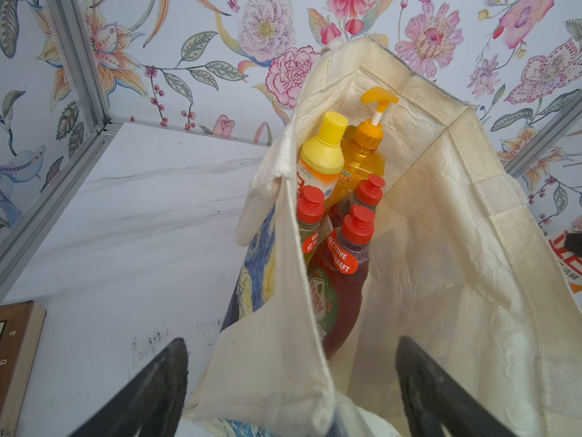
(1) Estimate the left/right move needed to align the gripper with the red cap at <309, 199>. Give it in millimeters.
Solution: right 15 mm
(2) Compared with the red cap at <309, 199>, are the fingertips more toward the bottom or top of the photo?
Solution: bottom
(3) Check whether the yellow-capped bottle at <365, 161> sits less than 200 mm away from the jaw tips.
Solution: nope
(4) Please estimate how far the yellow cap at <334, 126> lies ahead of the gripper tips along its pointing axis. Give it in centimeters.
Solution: 20.7 cm
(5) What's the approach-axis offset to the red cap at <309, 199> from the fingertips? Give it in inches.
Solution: 5.7 in
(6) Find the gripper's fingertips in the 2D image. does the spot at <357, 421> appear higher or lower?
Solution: lower
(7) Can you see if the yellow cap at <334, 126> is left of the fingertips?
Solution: nope
